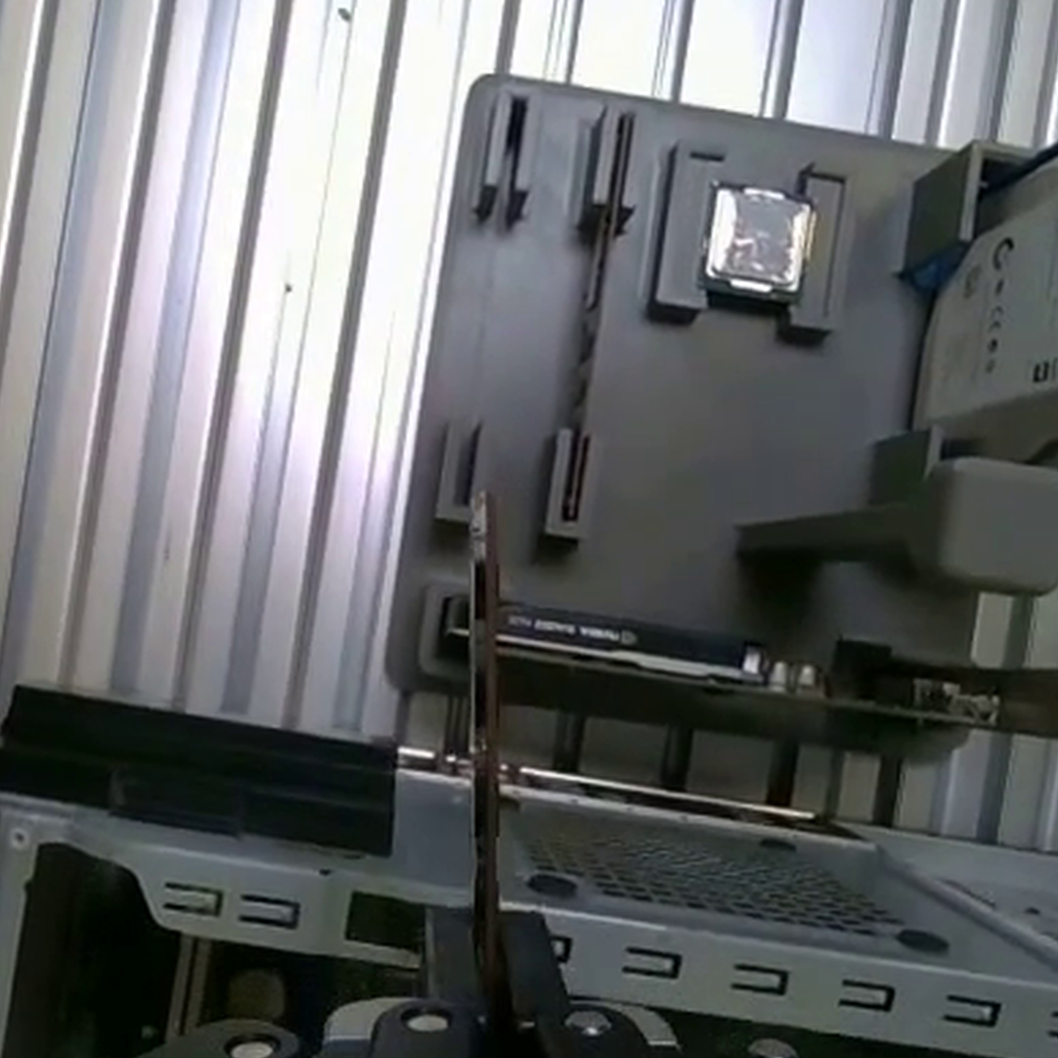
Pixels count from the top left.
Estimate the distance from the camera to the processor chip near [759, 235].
36.2 cm

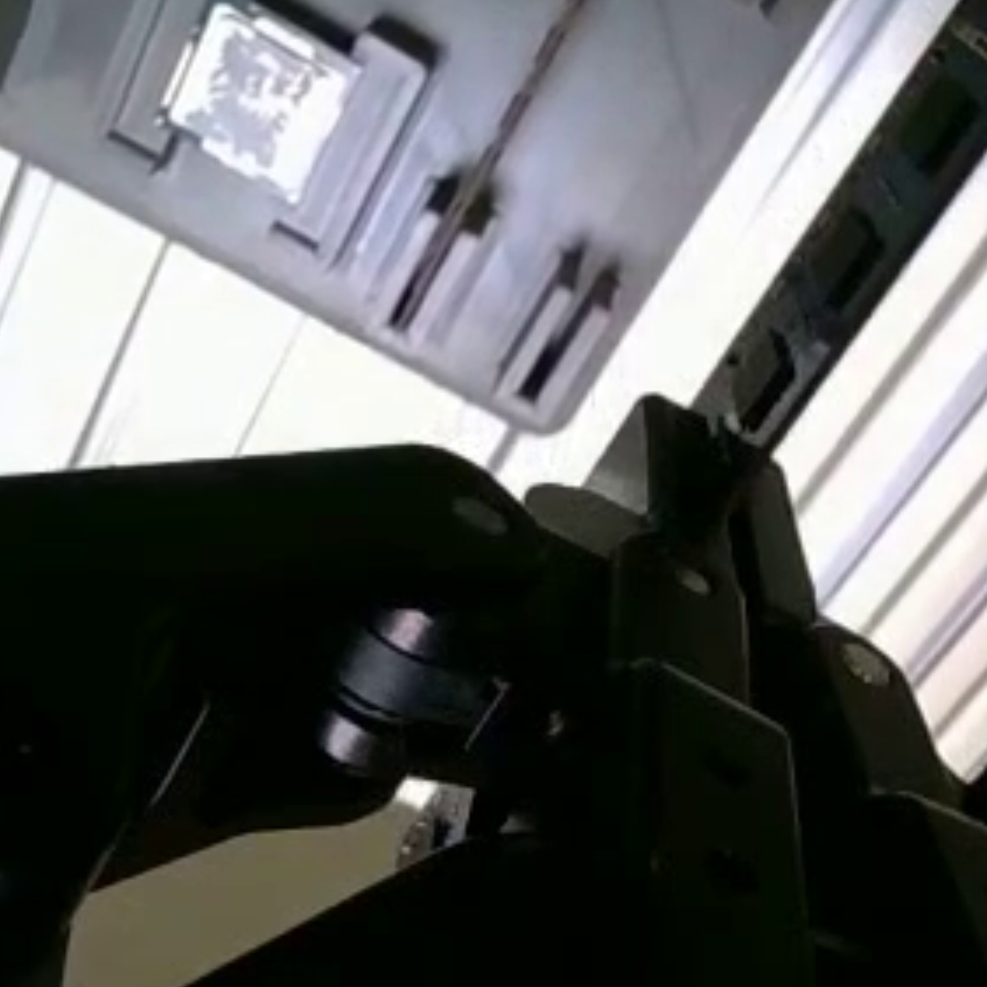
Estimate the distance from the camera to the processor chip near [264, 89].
31.7 cm

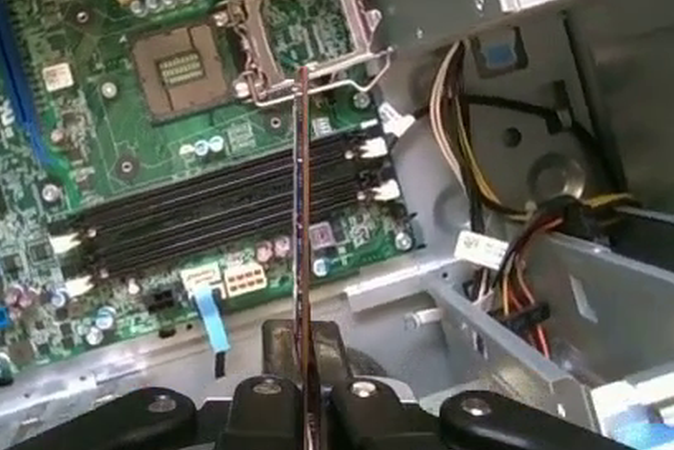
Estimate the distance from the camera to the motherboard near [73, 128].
31.7 cm

